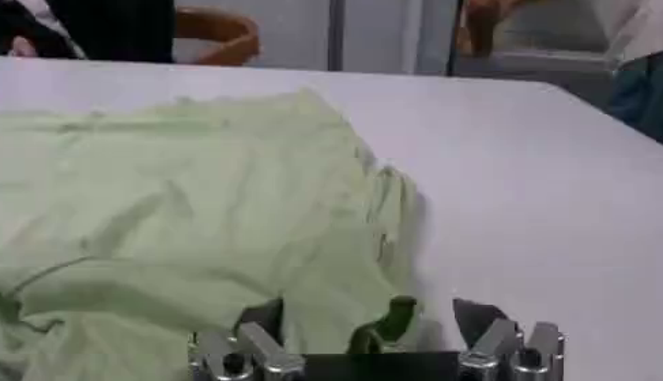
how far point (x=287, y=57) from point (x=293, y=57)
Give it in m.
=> 0.023
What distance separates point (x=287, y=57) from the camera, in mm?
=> 1987
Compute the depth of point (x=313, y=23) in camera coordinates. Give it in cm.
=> 191.2
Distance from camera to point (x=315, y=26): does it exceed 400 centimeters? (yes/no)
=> No.
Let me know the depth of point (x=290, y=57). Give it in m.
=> 1.987
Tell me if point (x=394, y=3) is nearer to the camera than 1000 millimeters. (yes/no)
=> No.
